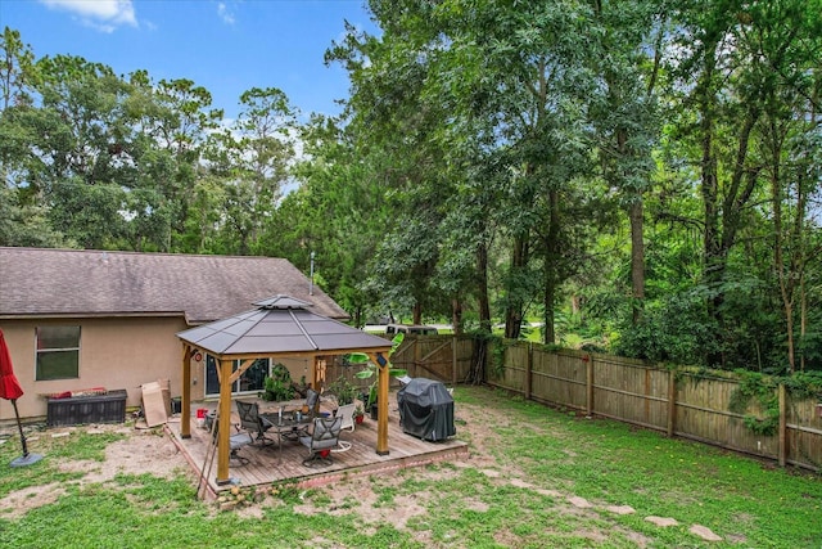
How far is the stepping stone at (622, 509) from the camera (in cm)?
660.5
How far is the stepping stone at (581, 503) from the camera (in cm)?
682.4
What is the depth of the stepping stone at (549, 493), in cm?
719.5
